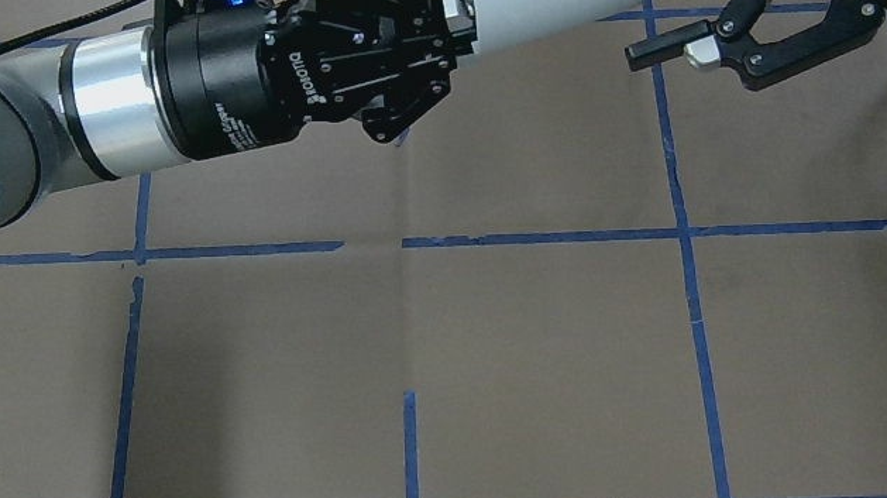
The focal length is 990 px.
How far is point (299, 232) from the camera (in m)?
0.896
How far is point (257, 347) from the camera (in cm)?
84.9
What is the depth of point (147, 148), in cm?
50.8
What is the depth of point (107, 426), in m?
0.829
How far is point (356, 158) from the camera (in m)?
0.923
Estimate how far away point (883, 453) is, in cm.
78.8
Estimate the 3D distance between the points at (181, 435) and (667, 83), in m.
0.554
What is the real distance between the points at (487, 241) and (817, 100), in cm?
34.1
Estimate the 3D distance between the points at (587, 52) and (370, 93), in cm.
49.6
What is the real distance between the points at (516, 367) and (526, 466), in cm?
8.4
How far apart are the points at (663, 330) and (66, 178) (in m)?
0.522
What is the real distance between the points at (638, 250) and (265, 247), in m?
0.331
